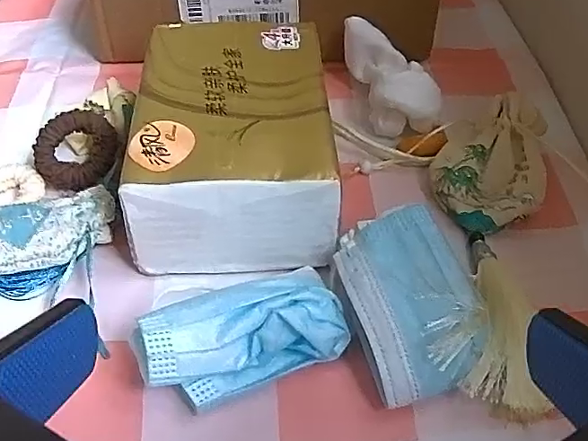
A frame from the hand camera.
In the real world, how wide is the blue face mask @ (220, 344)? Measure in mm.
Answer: 43 mm
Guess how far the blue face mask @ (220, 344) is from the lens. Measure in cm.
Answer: The blue face mask @ (220, 344) sits about 25.5 cm away.
